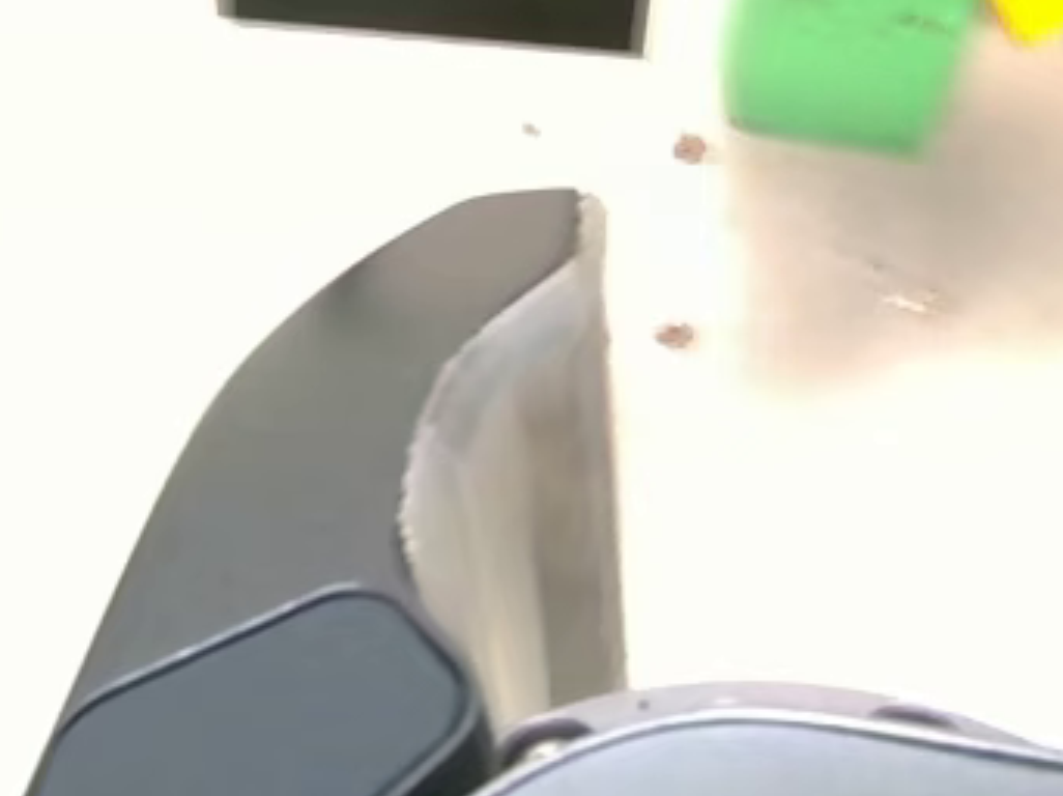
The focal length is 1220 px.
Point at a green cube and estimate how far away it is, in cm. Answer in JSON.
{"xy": [859, 1], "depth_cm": 23.3}
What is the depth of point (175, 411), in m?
0.342
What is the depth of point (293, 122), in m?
0.291
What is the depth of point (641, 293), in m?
0.320
